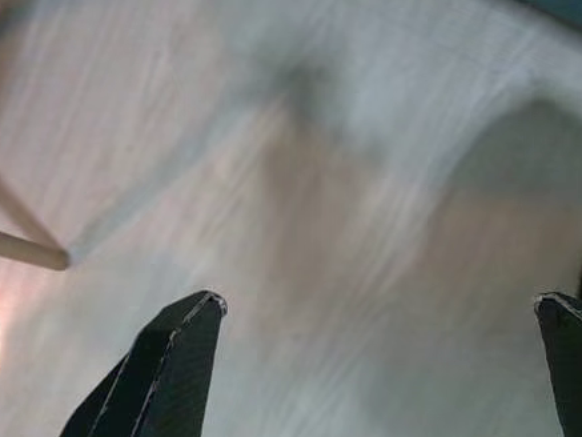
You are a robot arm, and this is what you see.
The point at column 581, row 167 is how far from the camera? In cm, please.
47.4 cm
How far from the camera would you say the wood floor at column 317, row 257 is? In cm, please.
54.5 cm
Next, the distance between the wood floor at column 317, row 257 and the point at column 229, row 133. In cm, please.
15.5 cm
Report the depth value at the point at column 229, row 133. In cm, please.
56.8 cm
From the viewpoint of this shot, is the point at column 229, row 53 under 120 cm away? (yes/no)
yes
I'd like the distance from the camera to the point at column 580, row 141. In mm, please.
474 mm
